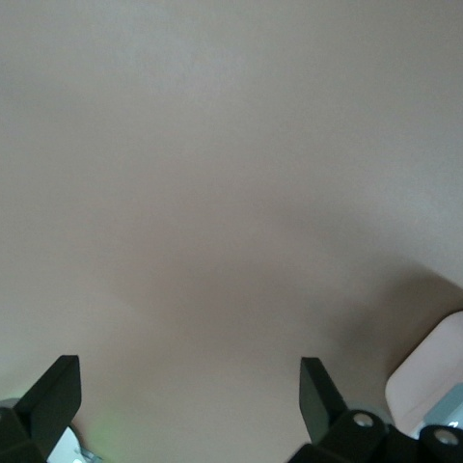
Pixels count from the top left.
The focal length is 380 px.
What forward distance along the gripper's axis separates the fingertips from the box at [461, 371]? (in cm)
~24.7 cm
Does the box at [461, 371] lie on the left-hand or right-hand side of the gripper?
right
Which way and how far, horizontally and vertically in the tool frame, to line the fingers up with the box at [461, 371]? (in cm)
right by 29.1 cm; down by 11.4 cm
